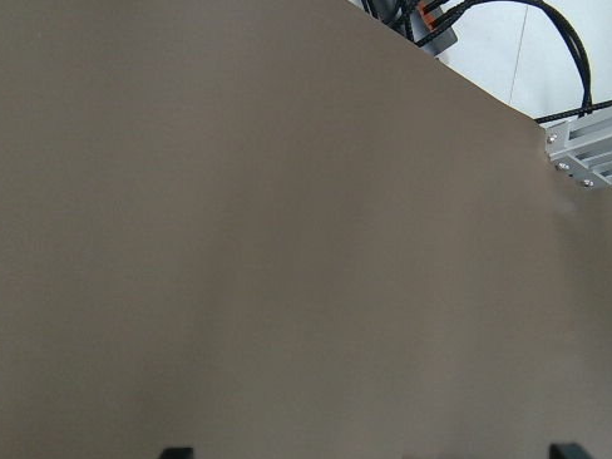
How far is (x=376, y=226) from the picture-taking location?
398 millimetres

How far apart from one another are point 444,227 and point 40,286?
0.272 meters

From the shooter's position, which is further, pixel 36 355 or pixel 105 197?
pixel 105 197

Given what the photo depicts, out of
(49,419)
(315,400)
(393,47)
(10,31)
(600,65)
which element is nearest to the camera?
(49,419)

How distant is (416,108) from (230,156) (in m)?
0.157

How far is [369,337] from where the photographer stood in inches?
14.81

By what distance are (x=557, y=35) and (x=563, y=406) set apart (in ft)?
1.335

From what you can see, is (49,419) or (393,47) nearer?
(49,419)

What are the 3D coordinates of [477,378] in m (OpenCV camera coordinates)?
(0.122, 0.106, 0.411)

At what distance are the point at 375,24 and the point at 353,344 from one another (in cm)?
22.7

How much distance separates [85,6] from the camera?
32.3cm

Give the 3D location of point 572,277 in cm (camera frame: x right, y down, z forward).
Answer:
(22.6, 4.1, 48.8)

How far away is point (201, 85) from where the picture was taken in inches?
13.77

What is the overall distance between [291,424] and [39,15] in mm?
261

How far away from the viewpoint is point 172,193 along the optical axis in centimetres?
33.1

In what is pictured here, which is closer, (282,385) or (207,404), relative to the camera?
(207,404)

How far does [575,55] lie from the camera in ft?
1.662

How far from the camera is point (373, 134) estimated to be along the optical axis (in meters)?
0.409

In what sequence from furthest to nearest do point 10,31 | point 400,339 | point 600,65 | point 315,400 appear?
point 600,65 → point 400,339 → point 315,400 → point 10,31

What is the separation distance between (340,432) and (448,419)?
0.281 feet

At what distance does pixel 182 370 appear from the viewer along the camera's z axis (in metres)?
0.313

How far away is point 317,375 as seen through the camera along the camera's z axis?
352 mm

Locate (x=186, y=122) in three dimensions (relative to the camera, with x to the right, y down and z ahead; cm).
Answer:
(-6.9, -6.2, 34.2)
